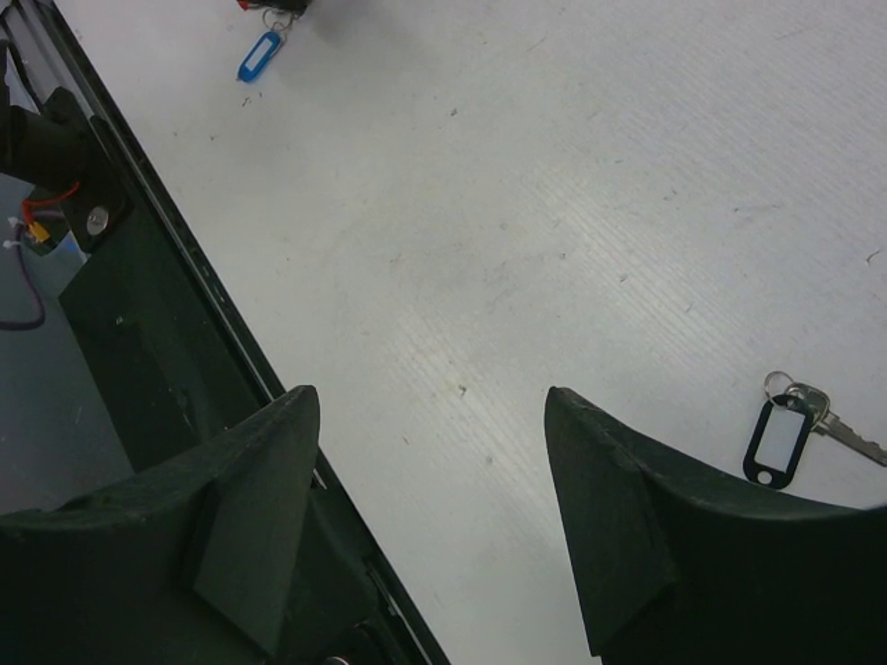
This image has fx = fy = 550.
<question>In the direction the gripper is pointing, would moving 2.4 centimetres take the fingertips beyond the black-framed tag? Return a boolean.</question>
<answer>False</answer>
<question>Can you tell me whether the silver key is within 54 centimetres of the gripper's fingertips in a straight line? Return a boolean.</question>
<answer>True</answer>
<question>Picture the camera frozen in place: which way must the black-framed tag move to reach the horizontal centre of the image?</question>
<answer>left</answer>
